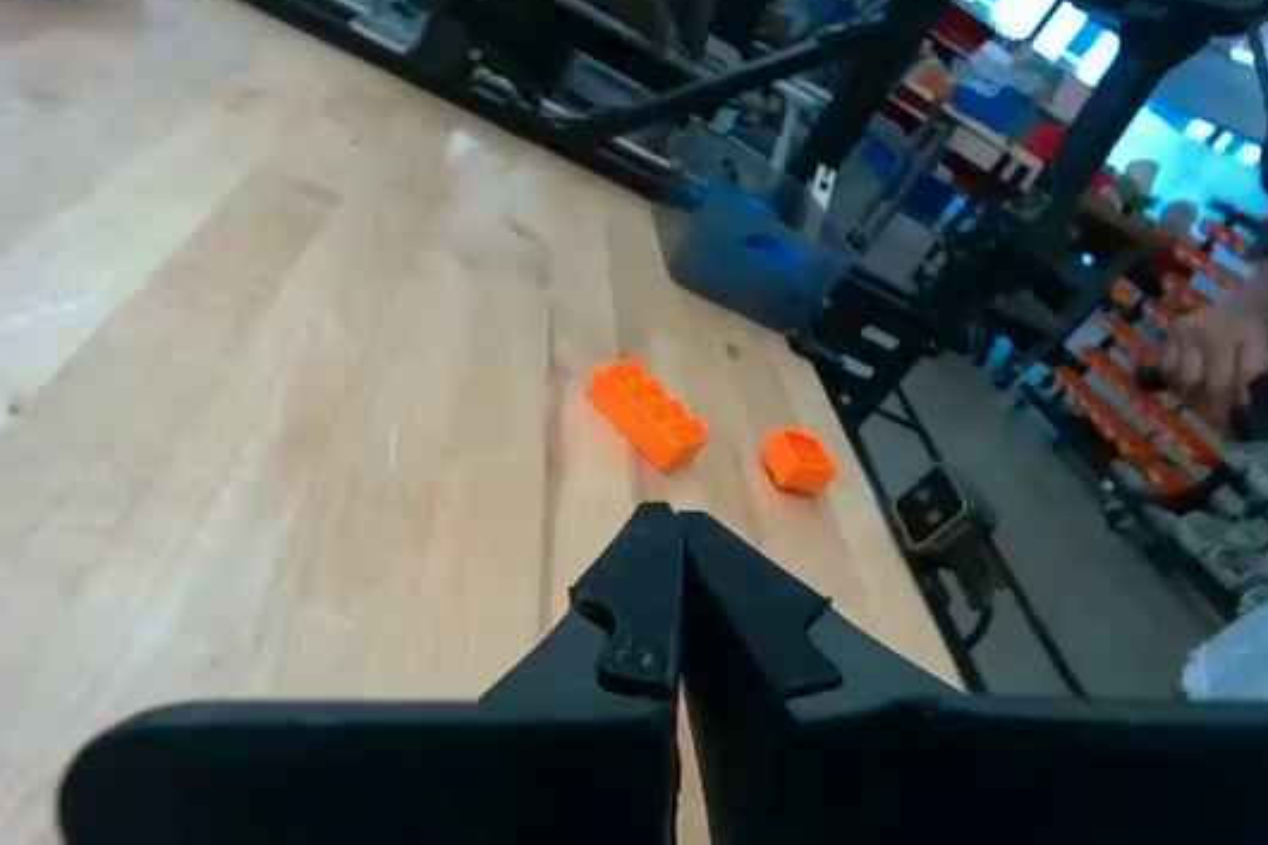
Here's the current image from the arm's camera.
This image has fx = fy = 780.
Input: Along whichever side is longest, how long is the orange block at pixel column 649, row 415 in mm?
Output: 71 mm.
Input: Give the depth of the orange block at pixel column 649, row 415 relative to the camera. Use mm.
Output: 416 mm.
